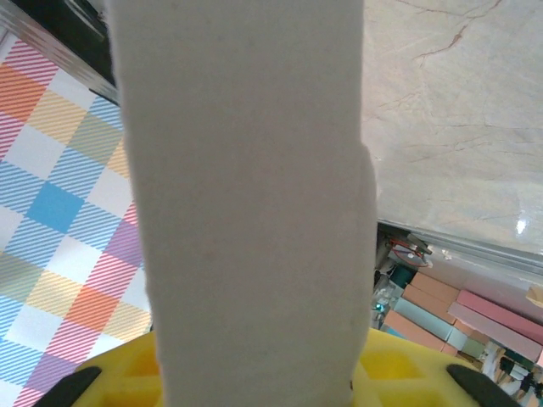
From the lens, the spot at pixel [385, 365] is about three inches away.
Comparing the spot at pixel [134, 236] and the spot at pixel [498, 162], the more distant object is the spot at pixel [134, 236].
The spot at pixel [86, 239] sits thirty inches from the camera.
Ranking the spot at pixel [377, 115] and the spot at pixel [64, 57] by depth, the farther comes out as the spot at pixel [64, 57].
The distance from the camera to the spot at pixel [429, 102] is six inches.
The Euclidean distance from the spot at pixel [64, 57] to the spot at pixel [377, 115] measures fourteen inches.
